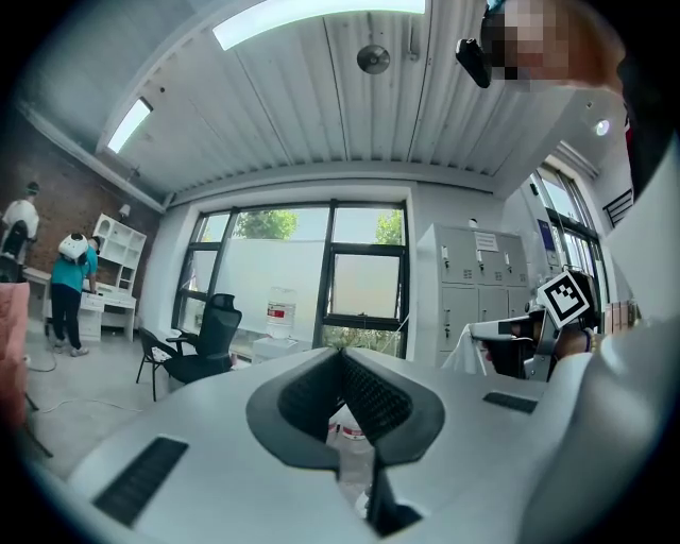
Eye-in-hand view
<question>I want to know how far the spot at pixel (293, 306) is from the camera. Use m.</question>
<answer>Roughly 1.41m from the viewpoint.</answer>
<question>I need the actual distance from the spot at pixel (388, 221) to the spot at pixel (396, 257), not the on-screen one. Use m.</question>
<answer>They're about 0.54m apart.</answer>
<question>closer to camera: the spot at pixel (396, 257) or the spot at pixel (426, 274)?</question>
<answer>I'd say the spot at pixel (426, 274).</answer>
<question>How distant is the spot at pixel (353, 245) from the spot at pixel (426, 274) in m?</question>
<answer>It comes to 1.00m.</answer>
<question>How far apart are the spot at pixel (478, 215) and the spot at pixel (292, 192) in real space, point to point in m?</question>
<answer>Around 2.54m.</answer>
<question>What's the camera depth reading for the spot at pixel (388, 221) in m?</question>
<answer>Its depth is about 2.14m.</answer>
